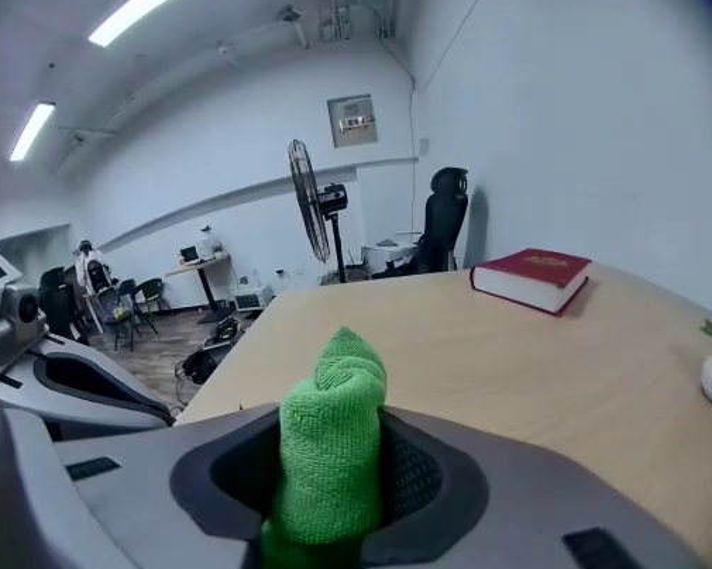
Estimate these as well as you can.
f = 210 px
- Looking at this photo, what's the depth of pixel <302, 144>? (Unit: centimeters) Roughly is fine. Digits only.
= 114
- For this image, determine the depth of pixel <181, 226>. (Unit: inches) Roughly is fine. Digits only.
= 91
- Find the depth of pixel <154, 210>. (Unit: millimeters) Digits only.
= 2149
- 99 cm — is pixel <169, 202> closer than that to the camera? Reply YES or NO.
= NO
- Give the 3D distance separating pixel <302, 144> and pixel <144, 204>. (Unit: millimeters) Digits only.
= 2817
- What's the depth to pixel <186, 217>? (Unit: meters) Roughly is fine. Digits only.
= 2.27
